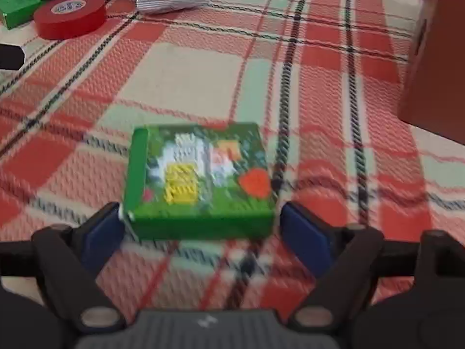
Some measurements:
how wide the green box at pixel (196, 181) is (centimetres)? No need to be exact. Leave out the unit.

5

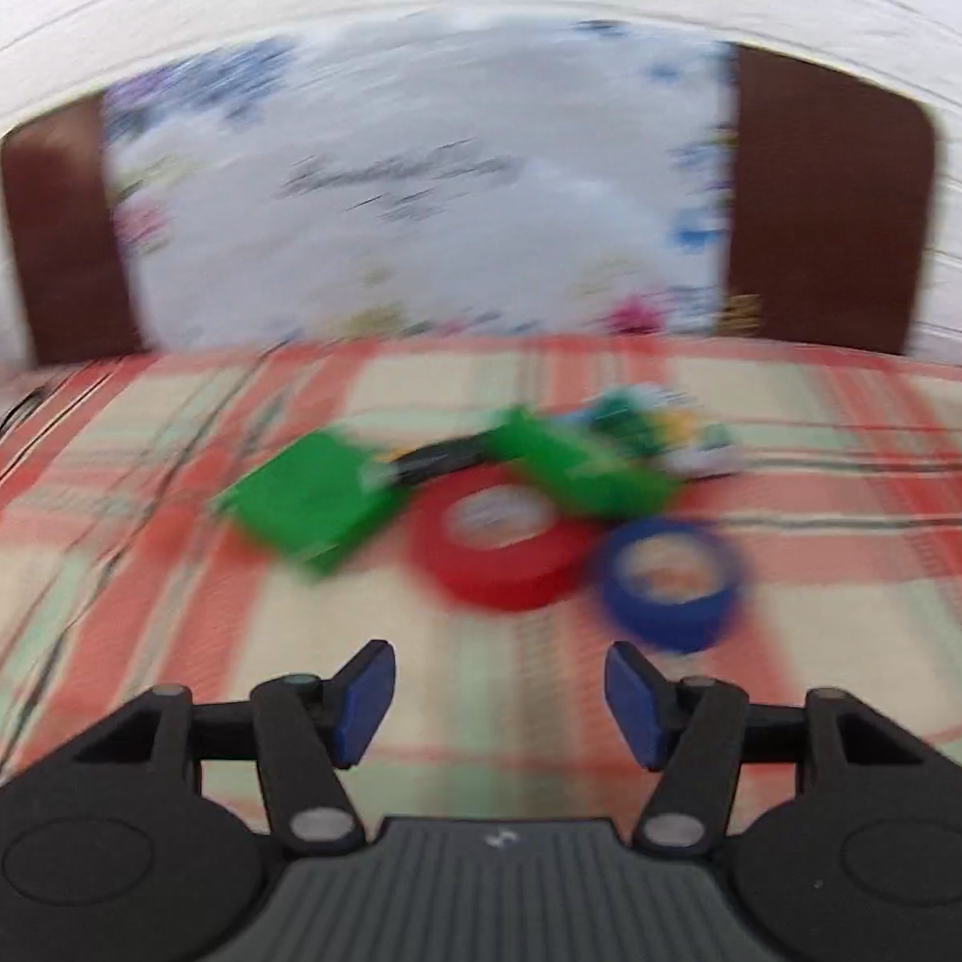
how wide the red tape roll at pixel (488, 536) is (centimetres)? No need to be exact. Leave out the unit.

7

